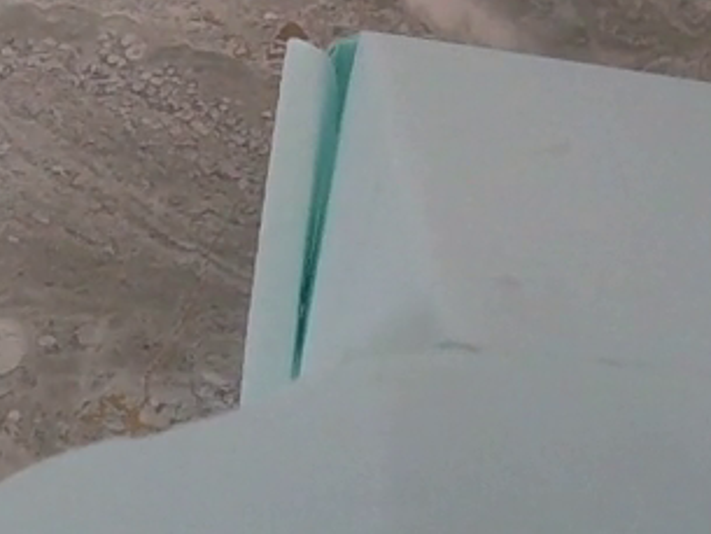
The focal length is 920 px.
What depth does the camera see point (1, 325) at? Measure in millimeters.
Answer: 158
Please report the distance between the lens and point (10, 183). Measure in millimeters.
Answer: 169
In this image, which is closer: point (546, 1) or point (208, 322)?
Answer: point (208, 322)
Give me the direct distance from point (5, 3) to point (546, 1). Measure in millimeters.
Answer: 112
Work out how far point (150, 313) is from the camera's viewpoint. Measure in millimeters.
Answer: 163
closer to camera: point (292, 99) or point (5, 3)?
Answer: point (292, 99)
